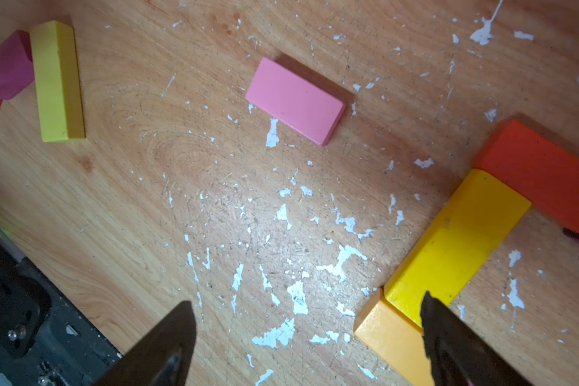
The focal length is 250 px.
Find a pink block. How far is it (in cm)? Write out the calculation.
Location: (294, 100)
Opposite edges: (253, 77), (335, 126)
Span in pixels = √((335 − 253)² + (126 − 77)²) = 96 px
Actual span ≈ 6.1 cm
Distance = focal length × actual span / span in pixels = 250 × 6.1 / 96 = 15.9 cm
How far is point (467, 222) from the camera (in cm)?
14.2
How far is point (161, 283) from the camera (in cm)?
21.1
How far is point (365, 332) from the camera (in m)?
0.159
